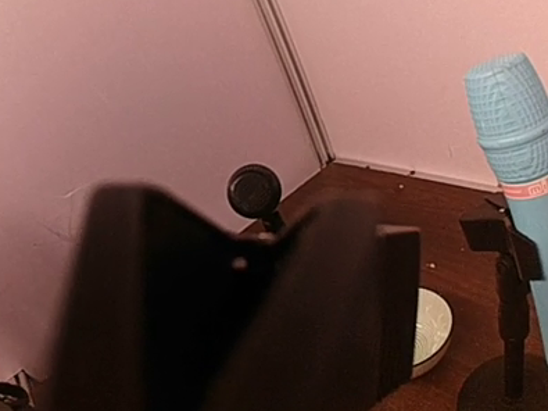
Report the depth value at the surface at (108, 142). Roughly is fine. About 726 mm.
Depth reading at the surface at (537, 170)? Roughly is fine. About 210 mm.
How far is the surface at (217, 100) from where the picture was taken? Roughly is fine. About 831 mm.
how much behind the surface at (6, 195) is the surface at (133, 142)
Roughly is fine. About 112 mm.
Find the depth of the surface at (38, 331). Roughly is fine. About 699 mm.
